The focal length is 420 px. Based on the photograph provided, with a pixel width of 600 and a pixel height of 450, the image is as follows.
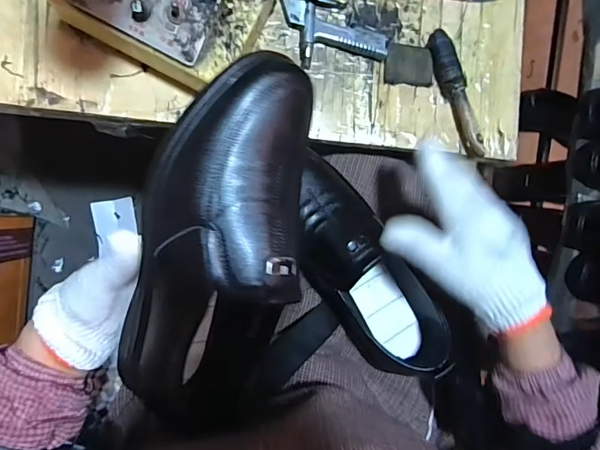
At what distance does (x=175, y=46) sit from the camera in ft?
1.200

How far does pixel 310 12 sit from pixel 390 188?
21.5 cm

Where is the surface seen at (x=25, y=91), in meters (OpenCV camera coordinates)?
(-0.265, -0.130, 0.412)

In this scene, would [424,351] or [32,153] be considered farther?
[32,153]

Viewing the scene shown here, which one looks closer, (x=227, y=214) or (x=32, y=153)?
(x=227, y=214)

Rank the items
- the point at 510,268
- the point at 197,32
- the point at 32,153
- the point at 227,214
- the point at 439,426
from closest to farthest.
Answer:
the point at 227,214, the point at 510,268, the point at 197,32, the point at 439,426, the point at 32,153

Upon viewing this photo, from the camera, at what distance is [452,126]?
46.5 centimetres

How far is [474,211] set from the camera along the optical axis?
1.117ft

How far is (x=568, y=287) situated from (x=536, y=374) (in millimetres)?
407

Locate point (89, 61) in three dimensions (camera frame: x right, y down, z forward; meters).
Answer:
(-0.209, -0.163, 0.420)

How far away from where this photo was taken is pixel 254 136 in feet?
0.915

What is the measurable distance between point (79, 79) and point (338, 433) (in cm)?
40.1

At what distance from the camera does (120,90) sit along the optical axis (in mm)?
422

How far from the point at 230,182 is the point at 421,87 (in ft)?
0.969

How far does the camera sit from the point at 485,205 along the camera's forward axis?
34.8 cm

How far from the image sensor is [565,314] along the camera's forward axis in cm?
65.8

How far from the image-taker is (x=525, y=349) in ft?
1.077

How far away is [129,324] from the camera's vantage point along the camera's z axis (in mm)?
314

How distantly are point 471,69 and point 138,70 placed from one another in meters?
0.367

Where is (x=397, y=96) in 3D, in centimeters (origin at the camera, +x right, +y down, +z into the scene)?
(10.9, -14.4, 46.0)

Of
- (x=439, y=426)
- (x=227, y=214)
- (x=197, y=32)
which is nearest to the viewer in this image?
(x=227, y=214)

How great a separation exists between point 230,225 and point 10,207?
819 mm
